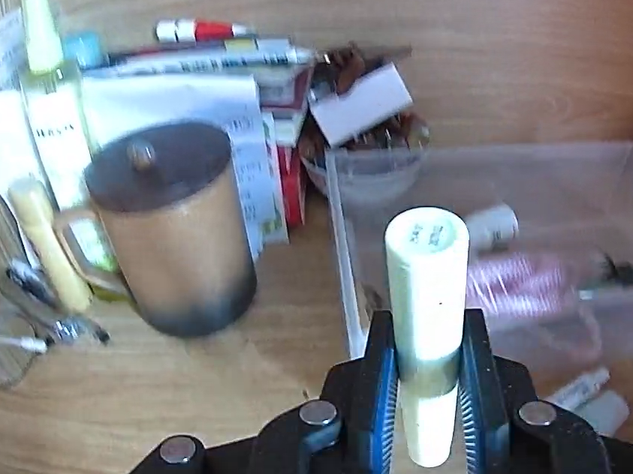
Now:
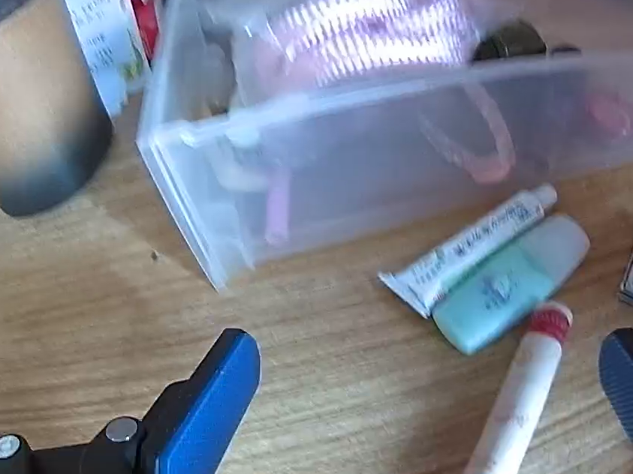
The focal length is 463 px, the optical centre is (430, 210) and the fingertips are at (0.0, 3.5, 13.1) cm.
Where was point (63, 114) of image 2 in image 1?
[228, 269]
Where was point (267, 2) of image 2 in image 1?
[393, 191]
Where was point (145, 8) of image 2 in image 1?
[288, 177]
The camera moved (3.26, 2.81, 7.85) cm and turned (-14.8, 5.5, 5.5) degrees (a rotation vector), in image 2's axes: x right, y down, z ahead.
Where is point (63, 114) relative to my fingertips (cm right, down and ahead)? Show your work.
Same point in image 1: (228, 269)
Lens distortion: too large to triangulate
Estimated depth ≈ 16.4 cm
Right of the camera ≈ -17.3 cm
Down from the camera ≈ -4.5 cm
Offset = (right, down, depth) − fingertips = (-17.3, -4.5, 16.4) − (0.0, 3.5, 13.1) = (-17.3, -8.0, 3.3) cm
Would closing now pinch that exact spot? no
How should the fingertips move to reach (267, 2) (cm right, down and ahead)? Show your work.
Same point in image 1: (393, 191)
Lens distortion: too large to triangulate
Estimated depth ≈ 24.8 cm
Right of the camera ≈ -9.9 cm
Down from the camera ≈ -12.6 cm
Offset = (right, down, depth) − fingertips = (-9.9, -12.6, 24.8) − (0.0, 3.5, 13.1) = (-9.9, -16.1, 11.7) cm
Would closing now pinch that exact spot? no
